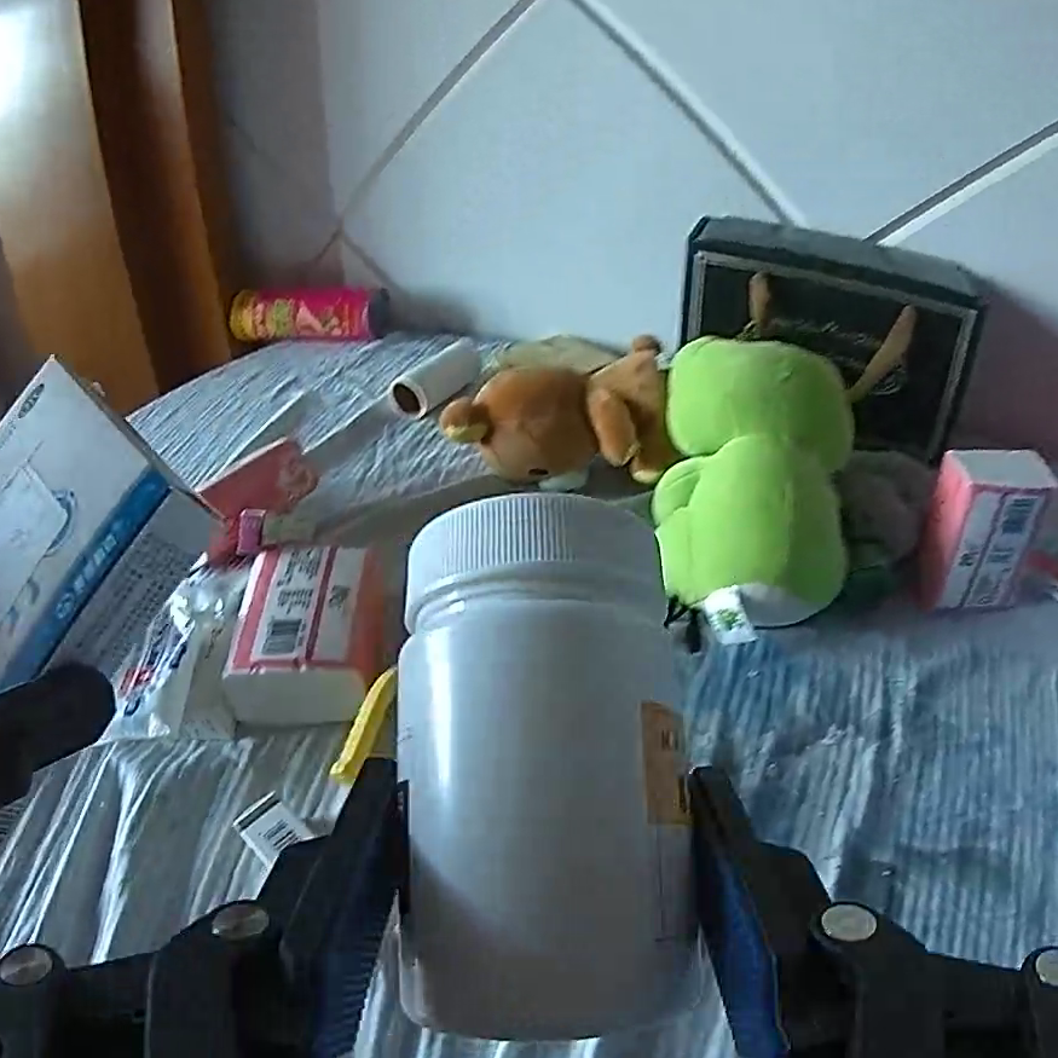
Would you mind estimating how wide the white plastic bottle is?
[a] 2.5 inches
[b] 1.6 inches
[b] 1.6 inches
How far is the light green plush from me, looking through this camera?
[a] 18.5 inches
[b] 11.6 inches
[a] 18.5 inches
please estimate depth for the white plastic bottle
[a] 1.3 inches
[b] 2.2 inches
[c] 3.8 inches
[c] 3.8 inches
